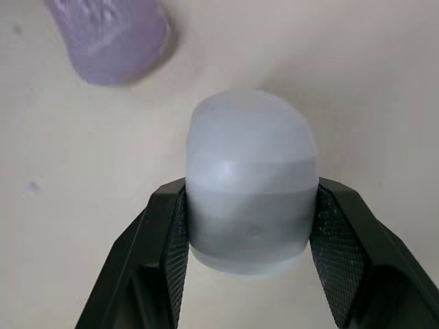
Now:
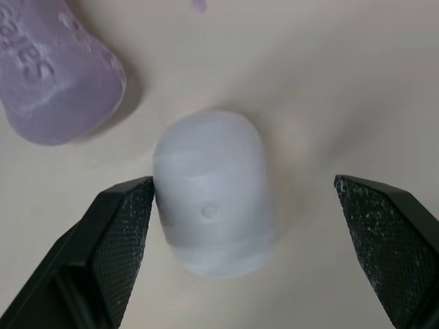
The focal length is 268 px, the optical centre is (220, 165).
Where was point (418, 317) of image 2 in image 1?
on the gripper
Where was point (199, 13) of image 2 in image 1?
out of view
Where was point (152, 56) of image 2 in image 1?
[193, 0]
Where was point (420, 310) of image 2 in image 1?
on the gripper
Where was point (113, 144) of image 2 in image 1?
[162, 80]
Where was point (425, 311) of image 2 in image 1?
on the gripper
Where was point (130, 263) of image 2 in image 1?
on the gripper
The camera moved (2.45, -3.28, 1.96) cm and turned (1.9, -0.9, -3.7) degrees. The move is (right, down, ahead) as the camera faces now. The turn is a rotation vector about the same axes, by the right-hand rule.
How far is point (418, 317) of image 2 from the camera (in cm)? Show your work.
Match in image 1: it moves with the camera, so can't triangulate
Depth by eye ≈ 6.2 cm
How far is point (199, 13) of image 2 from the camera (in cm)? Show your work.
Match in image 1: out of view, so can't triangulate
Depth by eye ≈ 11.9 cm
